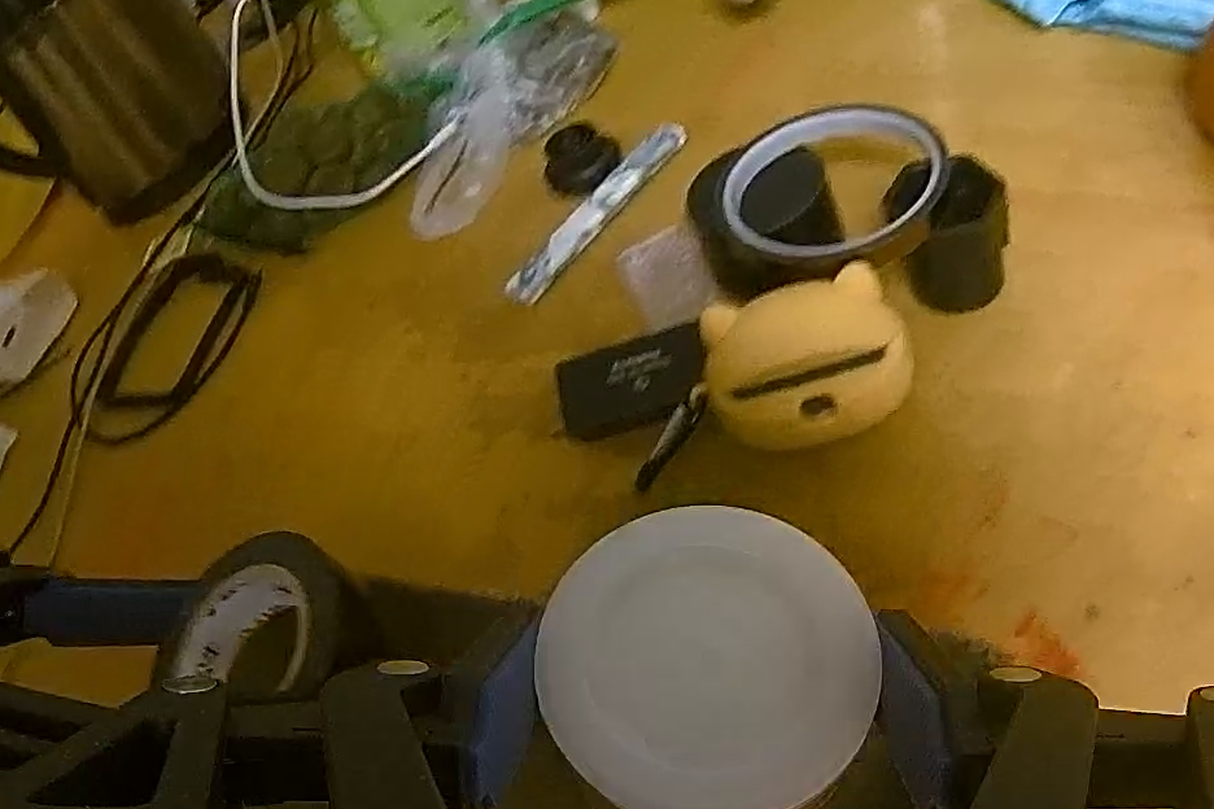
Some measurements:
To move the kettle farther from the frame's centre, would a left or right pan of the camera help?
Right.
A person stands in front of the camera, facing it. Which of their hands, right or left, is nearer to the kettle?
Right.
If the white jar were moved to exactly where the kettle is, would it look smaller in the photo?
Yes.
Turn the image a quarter turn anticlockwise: which of the white jar or the kettle is then nearer the right-hand edge?
The white jar.
